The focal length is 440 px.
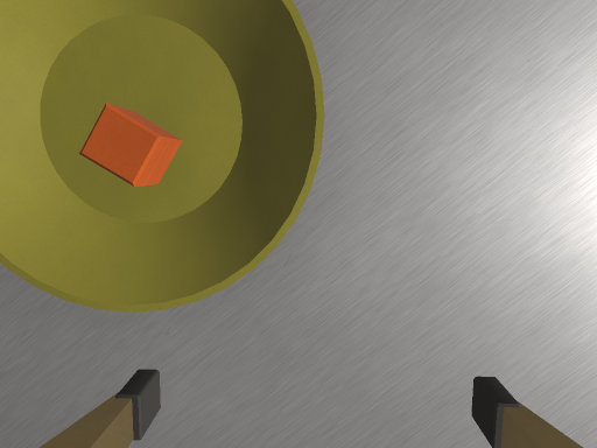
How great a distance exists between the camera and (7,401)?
20.7cm

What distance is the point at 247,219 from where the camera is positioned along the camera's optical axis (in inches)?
7.03

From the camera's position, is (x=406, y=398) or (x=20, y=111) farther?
(x=406, y=398)

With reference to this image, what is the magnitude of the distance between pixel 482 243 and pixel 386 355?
0.214ft

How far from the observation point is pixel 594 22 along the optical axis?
0.180 metres

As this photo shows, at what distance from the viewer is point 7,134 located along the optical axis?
181 millimetres

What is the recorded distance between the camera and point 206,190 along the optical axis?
0.188 m

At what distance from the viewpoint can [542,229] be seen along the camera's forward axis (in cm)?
19.1

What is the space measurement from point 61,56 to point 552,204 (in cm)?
21.5

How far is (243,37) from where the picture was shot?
17.4 cm

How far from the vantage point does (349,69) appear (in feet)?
0.605

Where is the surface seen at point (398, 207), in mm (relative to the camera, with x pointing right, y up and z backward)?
(43, 7, -191)

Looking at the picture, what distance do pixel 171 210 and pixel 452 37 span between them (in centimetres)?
13.7

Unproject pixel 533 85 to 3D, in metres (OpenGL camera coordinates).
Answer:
(0.098, 0.057, -0.184)

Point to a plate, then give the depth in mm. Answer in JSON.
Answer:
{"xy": [188, 89], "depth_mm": 183}

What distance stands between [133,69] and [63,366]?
137 mm

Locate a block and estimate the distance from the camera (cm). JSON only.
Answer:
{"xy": [130, 146], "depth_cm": 15.8}
